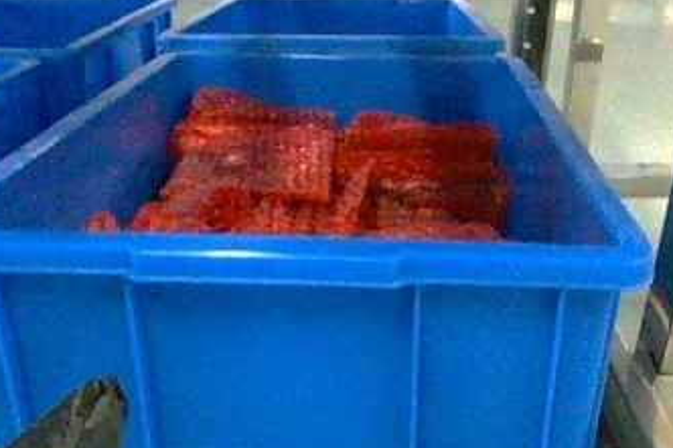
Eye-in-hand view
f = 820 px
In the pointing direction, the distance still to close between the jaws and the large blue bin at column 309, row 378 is 0.226 m.
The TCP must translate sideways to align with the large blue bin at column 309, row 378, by 0.045 m left.
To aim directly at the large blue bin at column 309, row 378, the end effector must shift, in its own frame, down.
